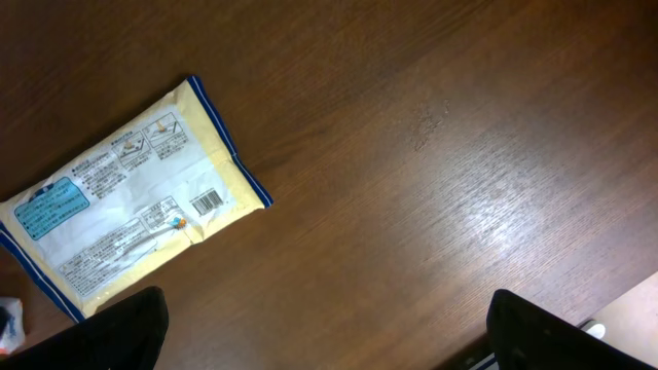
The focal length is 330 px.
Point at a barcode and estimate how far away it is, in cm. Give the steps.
Position in the image: (207, 204)
Opposite edges: (195, 209), (218, 196)
Apparent size = sqrt((218 - 195)**2 + (209 - 196)**2) = 26 px
Real size ~ 2.4 cm
Depth = focal length * real size / apparent size = 330 * 2.4 / 26 = 30.5 cm
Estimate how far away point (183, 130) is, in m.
0.30
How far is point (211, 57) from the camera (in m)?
0.31
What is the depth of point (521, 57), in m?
0.34
